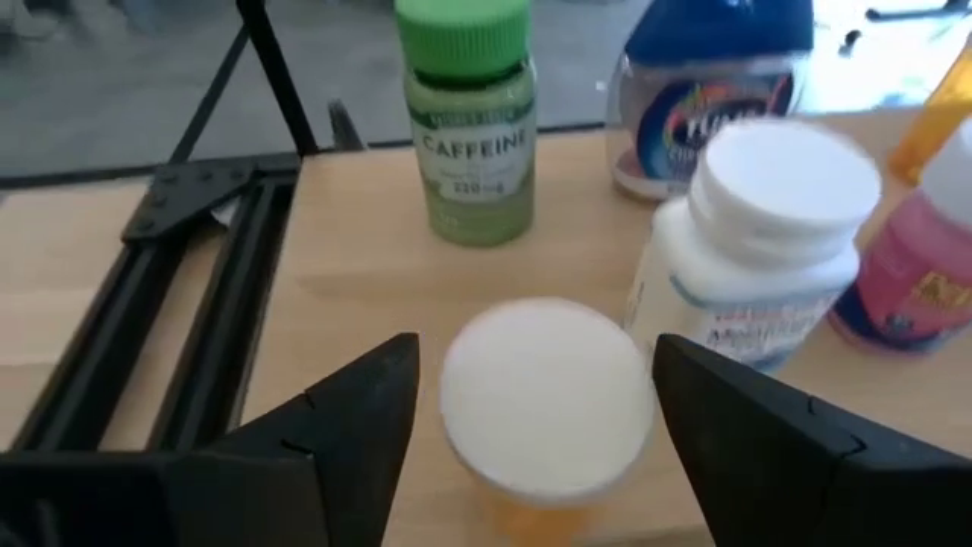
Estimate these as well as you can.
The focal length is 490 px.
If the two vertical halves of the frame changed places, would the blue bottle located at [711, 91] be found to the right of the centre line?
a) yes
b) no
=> b) no
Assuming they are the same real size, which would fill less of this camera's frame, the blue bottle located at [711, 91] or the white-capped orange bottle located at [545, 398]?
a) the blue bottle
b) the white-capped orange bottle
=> a) the blue bottle
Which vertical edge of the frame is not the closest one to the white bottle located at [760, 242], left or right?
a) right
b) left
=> b) left
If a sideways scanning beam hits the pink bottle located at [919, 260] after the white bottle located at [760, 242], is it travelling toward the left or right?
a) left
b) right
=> b) right
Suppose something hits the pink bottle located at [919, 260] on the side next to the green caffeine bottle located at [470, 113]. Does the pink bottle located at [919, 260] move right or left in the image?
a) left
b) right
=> b) right
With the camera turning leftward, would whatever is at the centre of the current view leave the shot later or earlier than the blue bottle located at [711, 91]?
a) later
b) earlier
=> a) later
